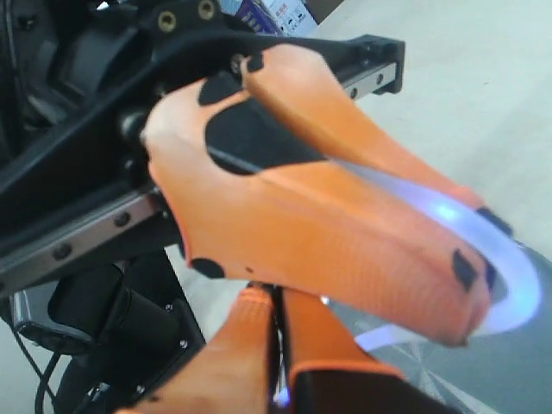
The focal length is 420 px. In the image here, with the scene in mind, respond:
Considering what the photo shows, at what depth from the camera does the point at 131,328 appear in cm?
47.7

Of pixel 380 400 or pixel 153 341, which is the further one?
pixel 153 341

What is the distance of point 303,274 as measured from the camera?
0.099m

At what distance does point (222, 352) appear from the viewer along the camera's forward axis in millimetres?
77

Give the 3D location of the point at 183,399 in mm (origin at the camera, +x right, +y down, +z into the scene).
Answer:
(-13, 31, 63)

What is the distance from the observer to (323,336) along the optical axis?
0.082 meters

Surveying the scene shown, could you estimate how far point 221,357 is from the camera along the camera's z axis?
76 mm

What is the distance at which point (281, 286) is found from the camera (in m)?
0.104

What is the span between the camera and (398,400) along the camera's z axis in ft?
0.198

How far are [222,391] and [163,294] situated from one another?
0.588m

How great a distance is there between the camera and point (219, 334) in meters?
0.084

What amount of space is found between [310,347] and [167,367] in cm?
48.3

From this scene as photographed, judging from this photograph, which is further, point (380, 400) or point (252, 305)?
point (252, 305)

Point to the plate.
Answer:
(492, 383)

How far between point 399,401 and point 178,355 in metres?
0.500

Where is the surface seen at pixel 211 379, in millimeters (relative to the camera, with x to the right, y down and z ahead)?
(-10, 31, 69)
